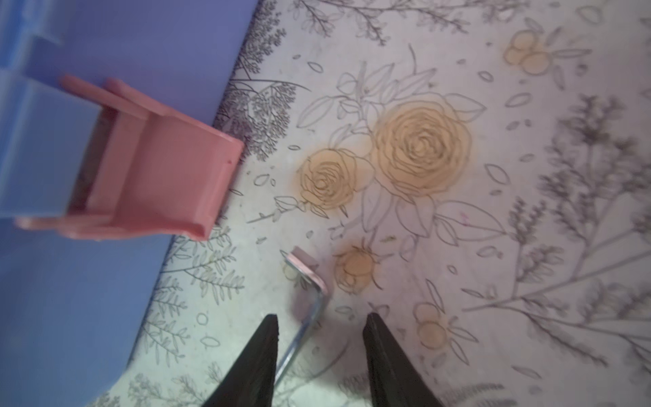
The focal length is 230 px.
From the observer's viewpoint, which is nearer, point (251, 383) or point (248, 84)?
point (251, 383)

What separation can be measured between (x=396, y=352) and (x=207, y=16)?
0.438 feet

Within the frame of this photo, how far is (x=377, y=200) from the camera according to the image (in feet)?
0.328

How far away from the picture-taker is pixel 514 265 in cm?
8.7

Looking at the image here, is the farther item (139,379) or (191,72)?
(139,379)

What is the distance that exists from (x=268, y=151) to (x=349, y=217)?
0.050 m

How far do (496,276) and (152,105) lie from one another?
0.136m

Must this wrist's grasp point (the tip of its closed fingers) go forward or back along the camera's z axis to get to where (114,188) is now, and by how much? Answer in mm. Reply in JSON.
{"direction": "back", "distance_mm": 18}

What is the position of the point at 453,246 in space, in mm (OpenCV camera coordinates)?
(53, 18, 92)

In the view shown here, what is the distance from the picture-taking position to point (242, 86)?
11.9 cm

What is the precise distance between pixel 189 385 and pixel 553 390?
0.521ft

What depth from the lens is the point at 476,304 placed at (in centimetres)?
8.9

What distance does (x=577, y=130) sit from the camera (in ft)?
0.275

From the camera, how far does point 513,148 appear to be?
0.089 meters

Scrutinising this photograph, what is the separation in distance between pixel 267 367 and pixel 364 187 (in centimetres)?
7.4

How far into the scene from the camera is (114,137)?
0.234ft

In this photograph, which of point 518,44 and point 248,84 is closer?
point 518,44

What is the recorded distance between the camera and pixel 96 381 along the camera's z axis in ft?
0.356

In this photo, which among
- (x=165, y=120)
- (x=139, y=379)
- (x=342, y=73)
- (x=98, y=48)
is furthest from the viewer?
(x=139, y=379)

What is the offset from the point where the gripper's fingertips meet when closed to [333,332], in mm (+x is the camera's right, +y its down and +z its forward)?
(6, 6, 7)

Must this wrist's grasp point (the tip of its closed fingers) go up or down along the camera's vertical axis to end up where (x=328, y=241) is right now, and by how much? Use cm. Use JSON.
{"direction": "up", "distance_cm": 3.2}

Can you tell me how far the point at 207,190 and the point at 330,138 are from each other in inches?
2.42

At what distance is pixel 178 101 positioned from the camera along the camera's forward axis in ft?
0.302

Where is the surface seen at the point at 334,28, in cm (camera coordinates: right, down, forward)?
(0.6, -7.5, 10.8)

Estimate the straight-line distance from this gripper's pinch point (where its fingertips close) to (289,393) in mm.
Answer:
38

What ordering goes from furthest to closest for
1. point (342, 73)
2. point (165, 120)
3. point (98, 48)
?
point (342, 73)
point (165, 120)
point (98, 48)

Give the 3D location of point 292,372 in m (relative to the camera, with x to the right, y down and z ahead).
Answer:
(-0.013, 0.075, 0.105)
